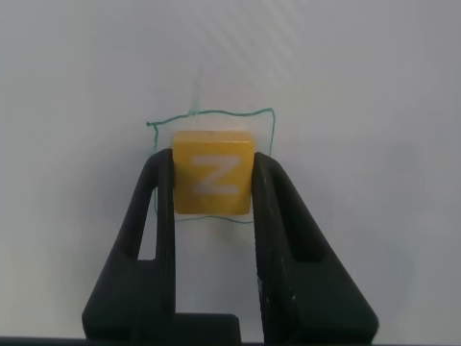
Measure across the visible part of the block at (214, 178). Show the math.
Actual size ≈ 3.3 cm
Opposite edges: (214, 131), (214, 213)
Size in pixels = 213 − 131 = 82 px
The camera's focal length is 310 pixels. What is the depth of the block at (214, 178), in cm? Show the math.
Distance from the camera = focal length × actual size / size in pixels = 310 × 3.3 / 82 = 12.5 cm
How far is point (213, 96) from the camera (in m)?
0.121
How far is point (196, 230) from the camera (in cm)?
14.5
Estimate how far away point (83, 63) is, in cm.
11.8
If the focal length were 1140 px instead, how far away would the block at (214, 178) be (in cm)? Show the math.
Distance from the camera = focal length × actual size / size in pixels = 1140 × 3.3 / 82 = 45.9 cm
